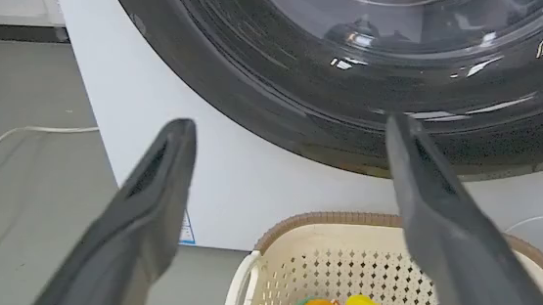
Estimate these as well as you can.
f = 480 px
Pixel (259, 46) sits 0.390 metres from the camera.
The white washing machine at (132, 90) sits 0.474 metres from the camera.
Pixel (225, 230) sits 0.600 metres from the camera.
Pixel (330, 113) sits 0.404 metres from the camera.
